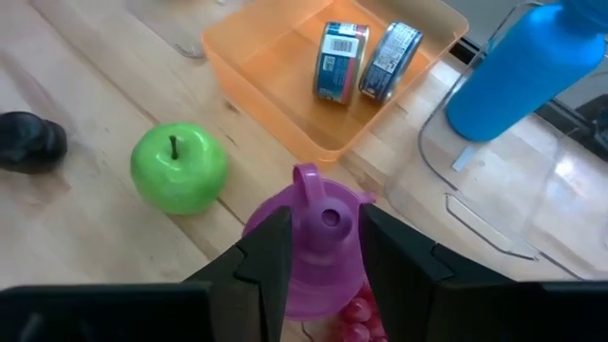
Question: With the gripper at the image centre, which of its sides is less likely to bump the container seen at column 518, row 185, left or right?
Answer: Left.

Question: Suppose the image were accidentally flipped left-to-right. On which side of centre would the container seen at column 518, row 185 then be, left or right?
Answer: Left.

